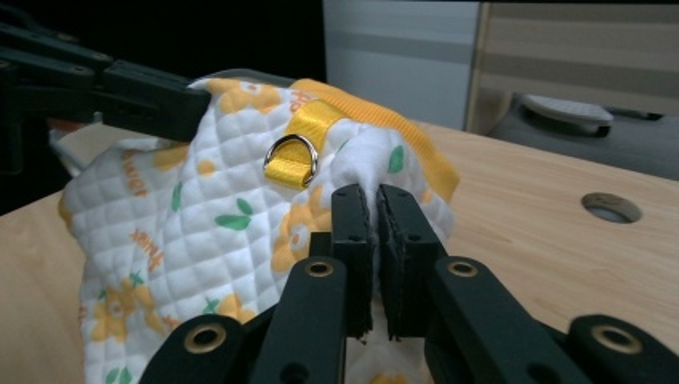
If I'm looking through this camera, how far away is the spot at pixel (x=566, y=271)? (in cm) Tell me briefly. It's 27.8 cm away.
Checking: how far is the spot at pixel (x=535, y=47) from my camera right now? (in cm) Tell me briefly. I'd estimate 116.1 cm.
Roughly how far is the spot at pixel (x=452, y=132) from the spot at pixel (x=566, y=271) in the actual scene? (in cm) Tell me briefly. Roughly 26.2 cm in a straight line.
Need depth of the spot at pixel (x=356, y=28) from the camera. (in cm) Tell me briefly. 158.9 cm from the camera.
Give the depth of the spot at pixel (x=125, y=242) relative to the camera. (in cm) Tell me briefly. 16.6 cm from the camera.
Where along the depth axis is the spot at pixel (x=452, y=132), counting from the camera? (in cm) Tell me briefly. It's 49.2 cm away.
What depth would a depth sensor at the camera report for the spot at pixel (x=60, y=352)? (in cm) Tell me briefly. 25.5 cm.
